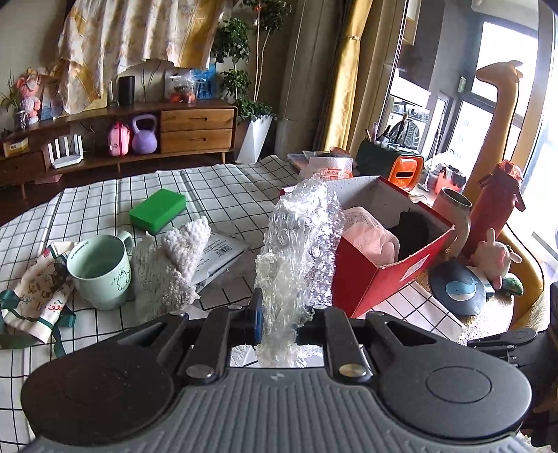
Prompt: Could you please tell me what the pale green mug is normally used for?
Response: Holding drinks

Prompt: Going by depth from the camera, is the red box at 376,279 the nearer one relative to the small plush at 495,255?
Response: Yep.

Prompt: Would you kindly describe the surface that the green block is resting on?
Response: A white surface with a dark grid

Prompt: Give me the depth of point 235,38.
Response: 50.8in.

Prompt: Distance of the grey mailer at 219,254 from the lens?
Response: 13.1in.

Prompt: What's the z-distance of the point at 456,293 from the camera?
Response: 15.2in.

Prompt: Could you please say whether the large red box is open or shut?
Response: The large red box is open, with items visible inside.

